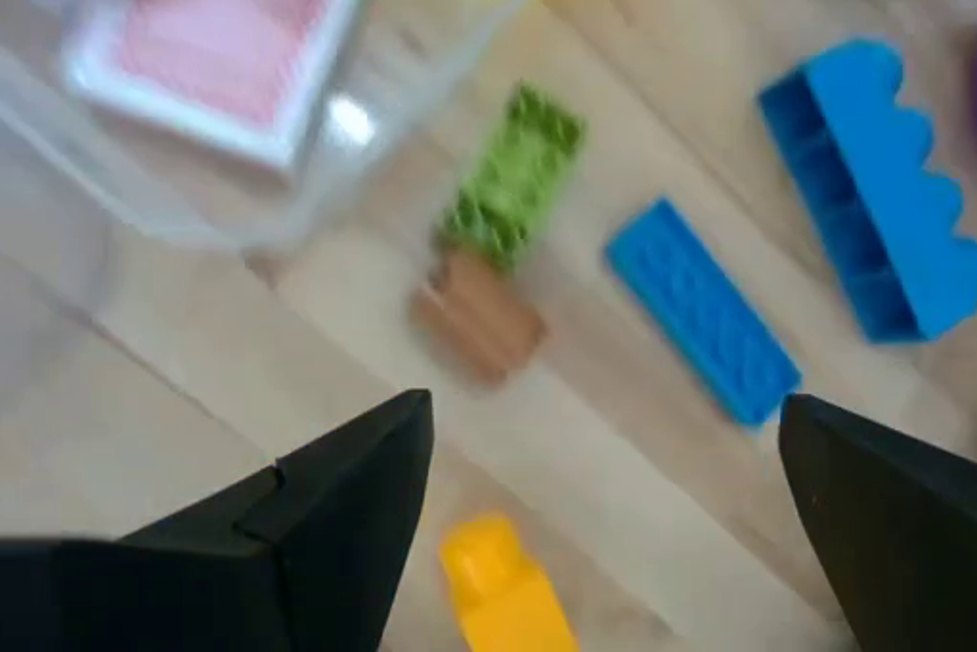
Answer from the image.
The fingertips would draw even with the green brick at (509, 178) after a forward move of 13.0 cm.
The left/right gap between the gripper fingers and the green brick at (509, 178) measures 2.6 cm left.
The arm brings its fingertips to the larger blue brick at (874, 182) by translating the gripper 12.4 cm right, 1.5 cm up and 16.6 cm forward.
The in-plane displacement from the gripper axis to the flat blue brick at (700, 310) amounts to 5.0 cm right and 3.3 cm down.
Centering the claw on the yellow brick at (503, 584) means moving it 2.6 cm left and 9.9 cm down.
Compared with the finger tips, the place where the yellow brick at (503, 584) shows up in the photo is lower.
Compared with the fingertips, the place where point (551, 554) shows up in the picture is lower.
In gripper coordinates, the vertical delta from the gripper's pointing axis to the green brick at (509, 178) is 2.1 cm up.
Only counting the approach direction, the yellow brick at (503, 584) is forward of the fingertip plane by 6.2 cm.
